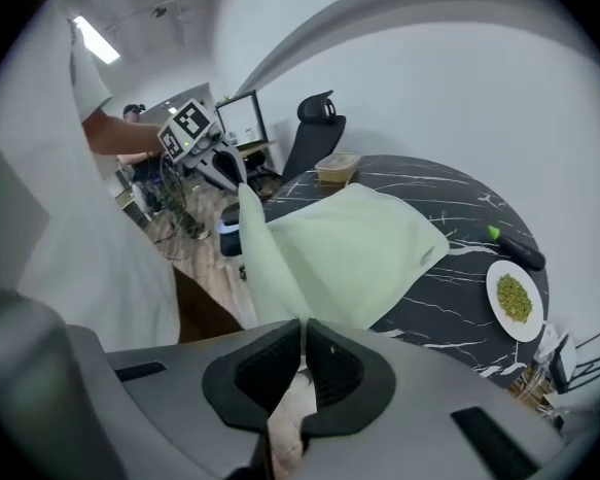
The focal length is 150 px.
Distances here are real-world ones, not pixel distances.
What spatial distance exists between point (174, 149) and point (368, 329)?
413 mm

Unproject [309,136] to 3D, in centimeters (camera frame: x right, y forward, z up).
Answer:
(5.1, 78.4, 58.3)

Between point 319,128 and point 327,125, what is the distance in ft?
0.223

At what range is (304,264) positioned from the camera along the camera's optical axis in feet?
0.890

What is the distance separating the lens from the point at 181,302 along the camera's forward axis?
0.273 meters

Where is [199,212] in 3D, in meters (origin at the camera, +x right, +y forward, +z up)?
(-1.521, 2.098, 0.419)

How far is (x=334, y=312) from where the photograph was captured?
0.200 m

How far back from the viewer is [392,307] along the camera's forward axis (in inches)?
7.30

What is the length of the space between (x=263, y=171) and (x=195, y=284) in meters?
2.191

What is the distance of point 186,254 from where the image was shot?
1.456m

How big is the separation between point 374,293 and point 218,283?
1.200 meters

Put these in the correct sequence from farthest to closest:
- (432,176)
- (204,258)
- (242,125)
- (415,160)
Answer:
1. (204,258)
2. (242,125)
3. (415,160)
4. (432,176)

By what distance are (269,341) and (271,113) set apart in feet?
6.965

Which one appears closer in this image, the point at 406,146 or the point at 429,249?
the point at 429,249

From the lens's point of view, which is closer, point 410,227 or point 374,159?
point 410,227

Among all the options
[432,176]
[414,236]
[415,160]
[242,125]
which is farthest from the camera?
[242,125]

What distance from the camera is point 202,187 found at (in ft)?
9.674

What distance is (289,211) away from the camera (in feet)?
1.339

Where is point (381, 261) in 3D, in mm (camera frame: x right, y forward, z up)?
(136, 240, -35)

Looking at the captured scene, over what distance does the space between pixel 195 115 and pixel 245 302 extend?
1.009 metres

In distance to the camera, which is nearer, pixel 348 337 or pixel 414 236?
pixel 348 337

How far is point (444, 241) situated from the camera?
235mm

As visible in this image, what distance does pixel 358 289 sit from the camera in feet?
0.707
